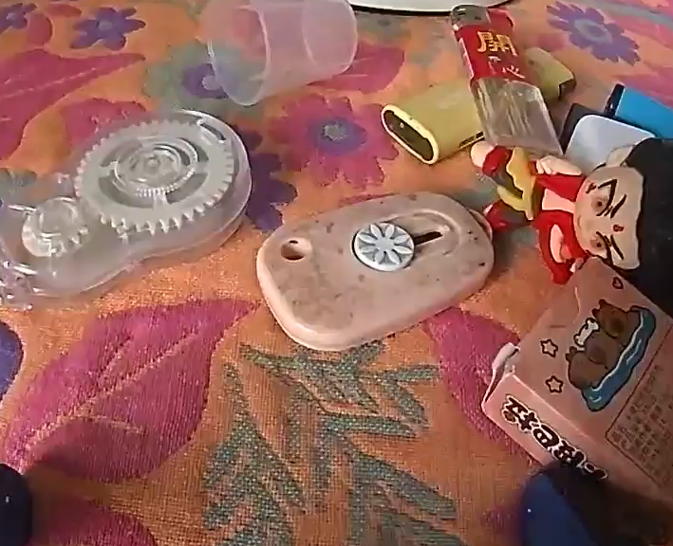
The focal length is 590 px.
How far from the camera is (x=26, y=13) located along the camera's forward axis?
8.18 inches

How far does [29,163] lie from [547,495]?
159 millimetres

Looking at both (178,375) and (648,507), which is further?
(178,375)

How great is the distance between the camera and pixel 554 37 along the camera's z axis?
0.230 meters

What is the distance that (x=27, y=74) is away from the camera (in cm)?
18.1

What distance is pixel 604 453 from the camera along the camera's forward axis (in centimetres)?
9.7

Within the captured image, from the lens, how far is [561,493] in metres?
0.095

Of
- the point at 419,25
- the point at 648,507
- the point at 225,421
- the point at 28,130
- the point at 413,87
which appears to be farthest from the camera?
the point at 419,25

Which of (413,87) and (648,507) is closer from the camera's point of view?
(648,507)

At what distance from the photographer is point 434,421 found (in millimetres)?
118

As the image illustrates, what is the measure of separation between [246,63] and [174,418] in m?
0.122

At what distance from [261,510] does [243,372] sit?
3.0cm

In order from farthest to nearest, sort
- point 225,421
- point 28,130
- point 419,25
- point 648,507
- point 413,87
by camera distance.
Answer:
point 419,25 → point 413,87 → point 28,130 → point 225,421 → point 648,507

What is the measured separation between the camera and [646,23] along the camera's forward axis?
0.260 meters

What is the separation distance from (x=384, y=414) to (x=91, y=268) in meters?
0.073

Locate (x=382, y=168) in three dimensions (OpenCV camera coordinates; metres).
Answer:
(0.013, -0.030, 0.165)

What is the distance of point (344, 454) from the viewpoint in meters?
0.112

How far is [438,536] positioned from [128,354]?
7.5 centimetres

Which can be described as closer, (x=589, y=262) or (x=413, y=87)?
(x=589, y=262)

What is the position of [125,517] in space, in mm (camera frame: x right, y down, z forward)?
(-39, 46, 99)

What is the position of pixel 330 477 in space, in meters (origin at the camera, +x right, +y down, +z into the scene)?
(-0.001, 0.040, 0.109)

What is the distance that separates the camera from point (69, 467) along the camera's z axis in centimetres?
10.3
